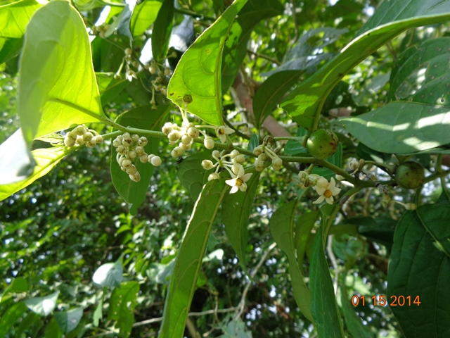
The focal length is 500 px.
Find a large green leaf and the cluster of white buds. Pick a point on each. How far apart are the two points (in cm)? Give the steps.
Large green leaf: at (323, 292), depth ≈ 19.3 cm
Cluster of white buds: at (191, 132), depth ≈ 17.8 cm
Difference in the image plane ≈ 7.9 cm
Depth difference = 19.3 − 17.8 = 1.5 cm
Total distance = √(difference in the image plane² + depth difference²) = √(7.9² + 1.5²) = 8.0 cm
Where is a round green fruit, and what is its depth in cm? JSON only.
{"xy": [322, 144], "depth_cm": 18.0}
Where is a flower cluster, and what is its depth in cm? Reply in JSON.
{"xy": [230, 167], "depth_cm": 20.0}
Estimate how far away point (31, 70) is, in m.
0.127
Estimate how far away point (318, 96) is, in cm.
18.9
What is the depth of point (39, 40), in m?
0.130
